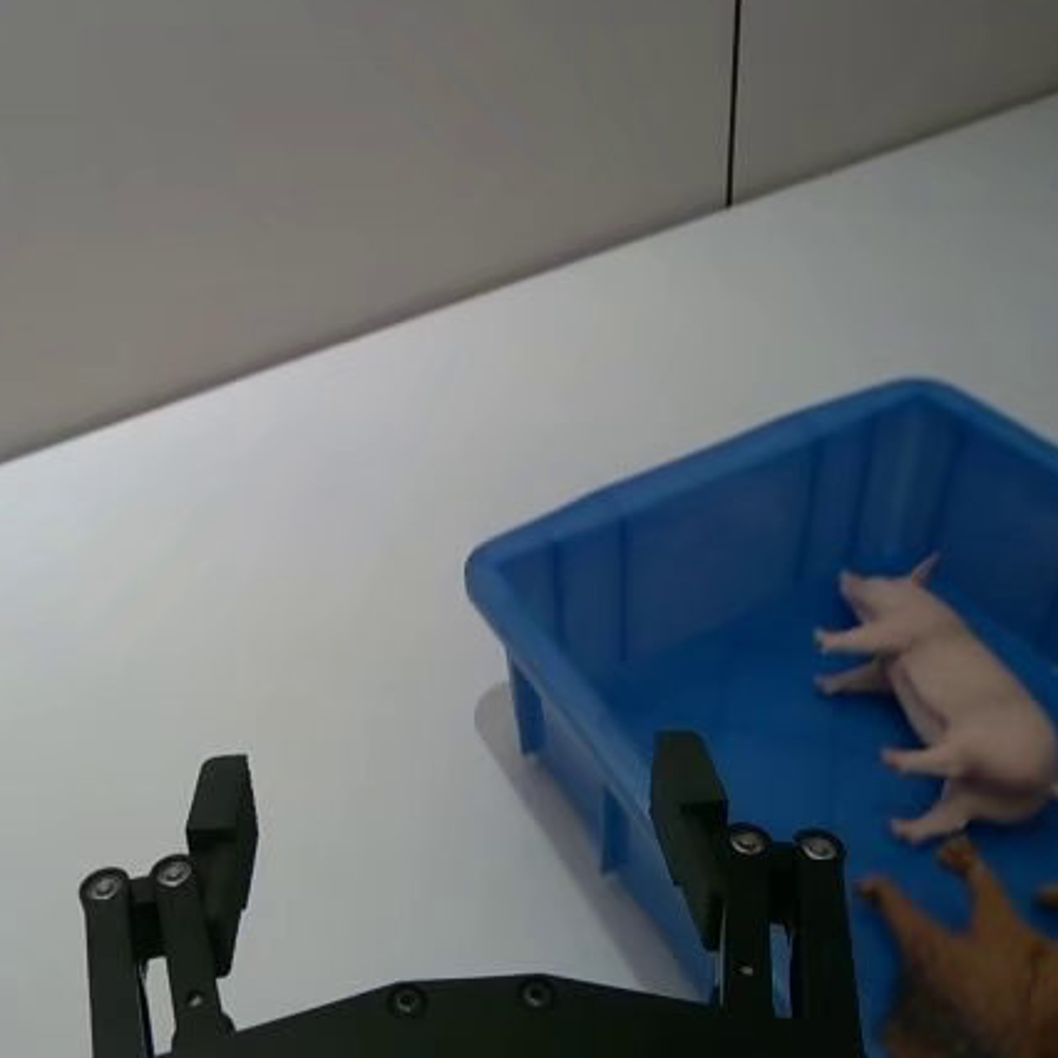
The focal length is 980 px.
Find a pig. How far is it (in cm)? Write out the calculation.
Position in the image: (942, 699)
Edge pixels: (868, 577), (998, 823)
Size in pixels = sqrt((998 - 868)^2 + (823 - 577)^2) = 278 px
Real size: about 8.0 cm
Distance from the camera = focal length * real size / size in pixels = 980 * 8.0 / 278 = 28.2 cm
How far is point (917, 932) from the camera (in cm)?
22.5
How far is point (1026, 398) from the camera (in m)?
0.423
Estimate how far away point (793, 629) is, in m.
0.326
